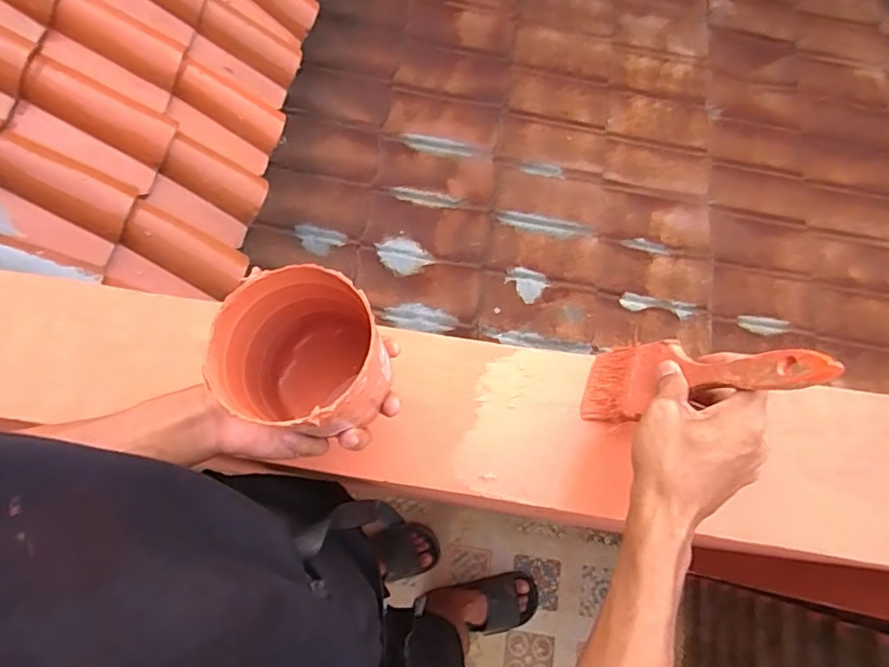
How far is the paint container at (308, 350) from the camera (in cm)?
35.9
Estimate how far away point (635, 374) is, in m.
0.397
